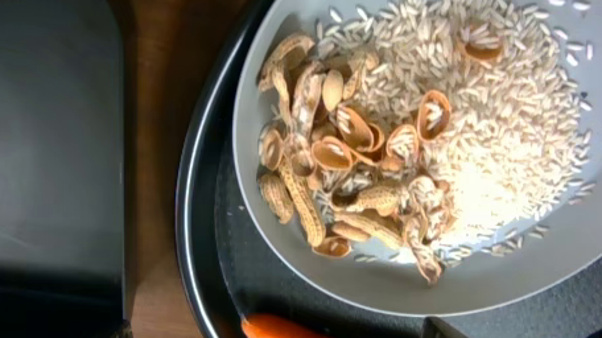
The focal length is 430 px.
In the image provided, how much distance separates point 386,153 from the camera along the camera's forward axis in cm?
17.5

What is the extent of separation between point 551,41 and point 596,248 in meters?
0.10

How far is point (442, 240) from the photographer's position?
0.693 feet

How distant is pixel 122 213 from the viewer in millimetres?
199

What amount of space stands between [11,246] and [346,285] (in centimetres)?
18.1

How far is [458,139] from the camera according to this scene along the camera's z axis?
0.17 m

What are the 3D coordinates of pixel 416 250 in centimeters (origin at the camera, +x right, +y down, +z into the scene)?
(5.6, 4.0, 21.0)

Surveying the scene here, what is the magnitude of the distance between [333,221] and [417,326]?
92 millimetres

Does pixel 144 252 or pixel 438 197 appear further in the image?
pixel 144 252

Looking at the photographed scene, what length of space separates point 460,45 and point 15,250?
0.788 ft

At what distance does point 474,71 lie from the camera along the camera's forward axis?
6.60 inches

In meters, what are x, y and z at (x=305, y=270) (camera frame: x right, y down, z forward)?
(0.002, 0.049, 0.206)

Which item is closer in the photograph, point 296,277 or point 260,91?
point 260,91

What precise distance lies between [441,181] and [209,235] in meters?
0.11

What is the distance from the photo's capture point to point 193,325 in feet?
0.81

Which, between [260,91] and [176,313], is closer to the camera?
[260,91]

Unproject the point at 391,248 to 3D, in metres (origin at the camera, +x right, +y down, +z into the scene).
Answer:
(0.045, 0.040, 0.215)

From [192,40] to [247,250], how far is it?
105 millimetres

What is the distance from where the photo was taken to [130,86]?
190 millimetres

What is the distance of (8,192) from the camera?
209 millimetres

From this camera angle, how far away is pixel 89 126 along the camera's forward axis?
0.644ft
